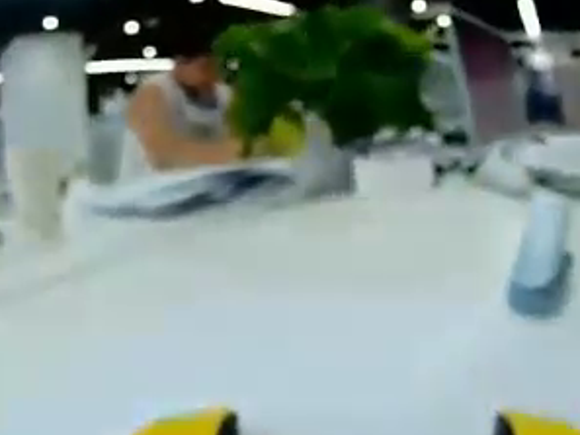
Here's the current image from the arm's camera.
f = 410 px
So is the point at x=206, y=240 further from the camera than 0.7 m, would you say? No.
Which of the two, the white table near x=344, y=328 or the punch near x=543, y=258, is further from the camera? white table
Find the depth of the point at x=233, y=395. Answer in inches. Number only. 6.3
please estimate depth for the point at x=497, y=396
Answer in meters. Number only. 0.130
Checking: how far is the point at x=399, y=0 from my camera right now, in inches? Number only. 66.4
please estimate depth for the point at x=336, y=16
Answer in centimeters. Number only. 51.8
